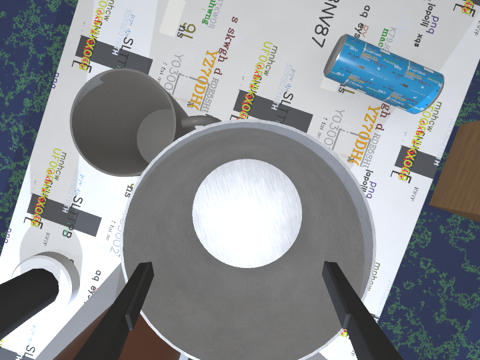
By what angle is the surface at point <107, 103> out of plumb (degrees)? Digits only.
2
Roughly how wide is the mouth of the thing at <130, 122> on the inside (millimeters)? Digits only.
96
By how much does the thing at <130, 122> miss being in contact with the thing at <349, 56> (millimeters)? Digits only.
150
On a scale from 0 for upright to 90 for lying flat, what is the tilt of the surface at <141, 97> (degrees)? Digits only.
3
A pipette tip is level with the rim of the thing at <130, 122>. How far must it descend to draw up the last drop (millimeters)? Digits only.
127
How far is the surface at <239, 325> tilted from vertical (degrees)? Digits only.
4
